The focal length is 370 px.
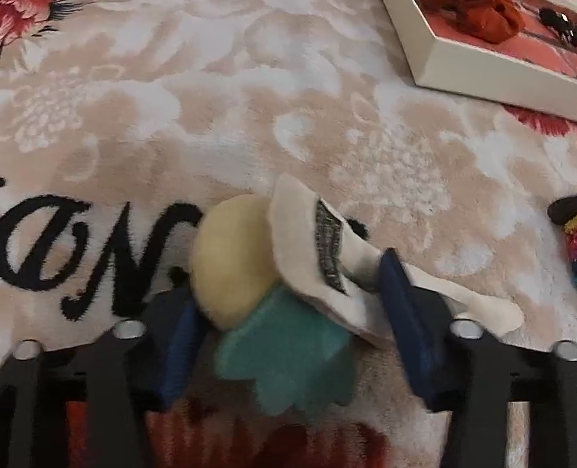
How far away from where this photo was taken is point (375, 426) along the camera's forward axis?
0.108 m

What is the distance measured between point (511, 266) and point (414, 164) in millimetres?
68

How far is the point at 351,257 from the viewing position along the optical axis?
11.1cm

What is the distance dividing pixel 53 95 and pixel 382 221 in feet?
0.616

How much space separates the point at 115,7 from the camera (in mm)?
216

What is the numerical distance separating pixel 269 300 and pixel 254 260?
0.45 inches

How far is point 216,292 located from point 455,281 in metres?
0.099

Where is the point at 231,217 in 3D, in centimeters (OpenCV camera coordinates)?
(-1.5, -0.4, 9.8)

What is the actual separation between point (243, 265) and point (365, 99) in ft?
0.446

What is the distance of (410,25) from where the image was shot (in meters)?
0.198

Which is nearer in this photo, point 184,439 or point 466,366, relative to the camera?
point 466,366

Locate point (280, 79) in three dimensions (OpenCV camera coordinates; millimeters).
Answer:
(-5, -83, 186)

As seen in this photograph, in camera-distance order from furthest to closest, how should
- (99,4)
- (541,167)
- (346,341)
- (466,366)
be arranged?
(99,4) → (541,167) → (346,341) → (466,366)

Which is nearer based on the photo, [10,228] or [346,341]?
[346,341]

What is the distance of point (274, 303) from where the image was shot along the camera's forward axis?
0.280 feet

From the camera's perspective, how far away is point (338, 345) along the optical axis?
0.297ft

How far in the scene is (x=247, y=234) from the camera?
0.094 meters

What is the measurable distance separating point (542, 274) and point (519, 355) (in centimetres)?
10.4

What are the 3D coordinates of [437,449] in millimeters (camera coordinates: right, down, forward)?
(50, 77, 103)

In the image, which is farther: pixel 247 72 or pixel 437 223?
pixel 247 72

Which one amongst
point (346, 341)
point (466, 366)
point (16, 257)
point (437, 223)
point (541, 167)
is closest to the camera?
point (466, 366)

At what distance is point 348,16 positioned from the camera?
0.231m

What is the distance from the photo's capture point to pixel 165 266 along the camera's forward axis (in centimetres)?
13.1
